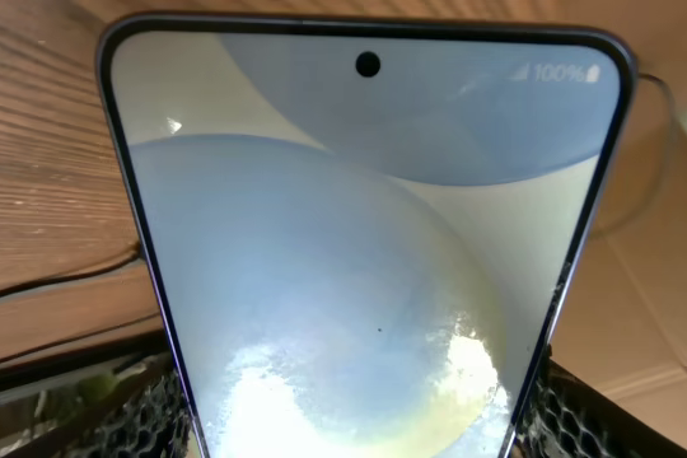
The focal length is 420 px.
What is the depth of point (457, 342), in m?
0.080
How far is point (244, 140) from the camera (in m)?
0.062
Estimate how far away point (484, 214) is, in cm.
6.7
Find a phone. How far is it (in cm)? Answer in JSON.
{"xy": [365, 158], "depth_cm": 6.3}
